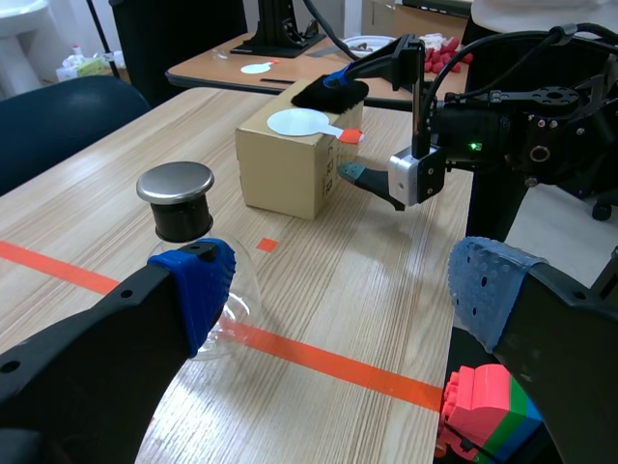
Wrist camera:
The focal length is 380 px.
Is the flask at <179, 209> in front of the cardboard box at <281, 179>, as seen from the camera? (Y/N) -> Y
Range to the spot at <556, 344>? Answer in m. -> ~0.084 m
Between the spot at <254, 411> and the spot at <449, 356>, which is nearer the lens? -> the spot at <254, 411>
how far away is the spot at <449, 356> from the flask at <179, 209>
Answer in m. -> ~0.257 m
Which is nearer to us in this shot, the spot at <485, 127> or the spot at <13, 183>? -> the spot at <485, 127>
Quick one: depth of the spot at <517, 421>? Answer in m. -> ~0.239 m
